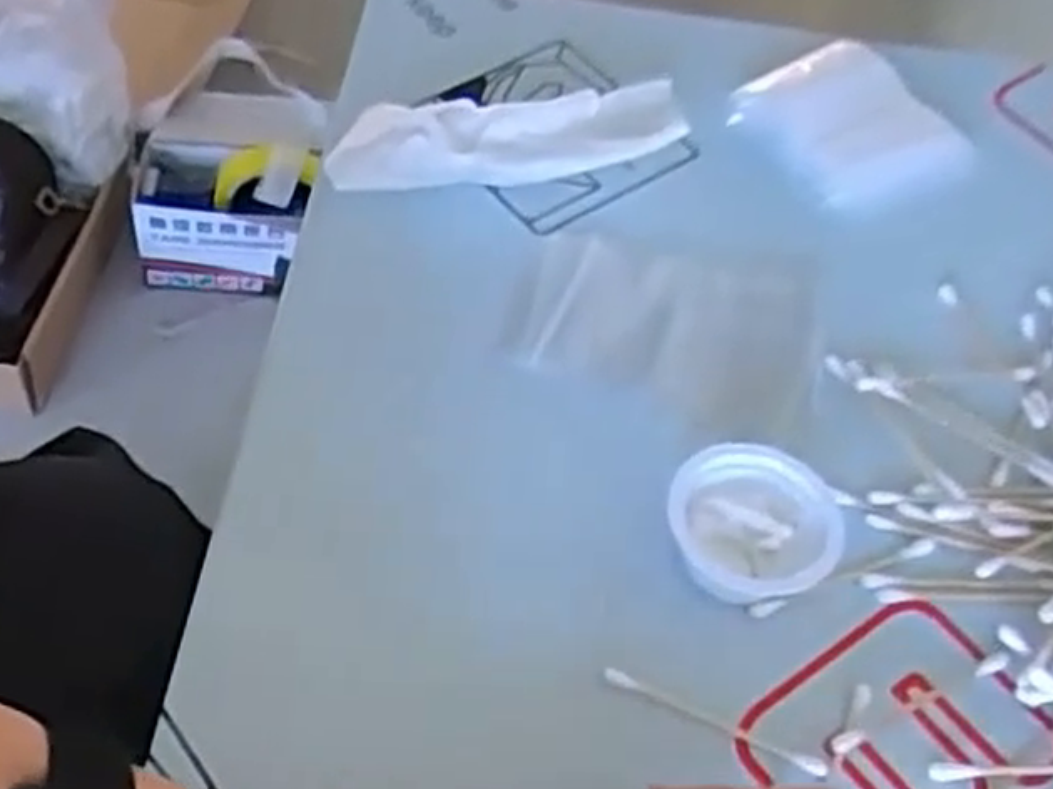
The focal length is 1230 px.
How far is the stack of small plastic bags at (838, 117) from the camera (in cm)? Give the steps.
Opposite edges: (732, 97), (974, 159)
Physical size ≈ 10.9 cm
Size in pixels = √((974 − 732)² + (159 − 97)²) = 250 px
Depth = focal length × physical size / size in pixels = 1230 × 10.9 / 250 = 53.6 cm
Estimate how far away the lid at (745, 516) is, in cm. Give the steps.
Opposite edges: (667, 526), (846, 526)
Physical size ≈ 5.9 cm
Size in pixels = 846 − 667 = 179 px
Depth = focal length × physical size / size in pixels = 1230 × 5.9 / 179 = 40.5 cm
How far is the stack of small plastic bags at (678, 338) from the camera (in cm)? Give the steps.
Opposite edges: (506, 315), (818, 361)
Physical size ≈ 12.2 cm
Size in pixels = √((818 − 506)² + (361 − 315)²) = 315 px
Depth = focal length × physical size / size in pixels = 1230 × 12.2 / 315 = 47.6 cm
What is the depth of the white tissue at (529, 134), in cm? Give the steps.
Opposite edges: (325, 161), (689, 125)
Physical size ≈ 15.1 cm
Size in pixels = √((689 − 325)² + (161 − 125)²) = 366 px
Depth = focal length × physical size / size in pixels = 1230 × 15.1 / 366 = 50.7 cm
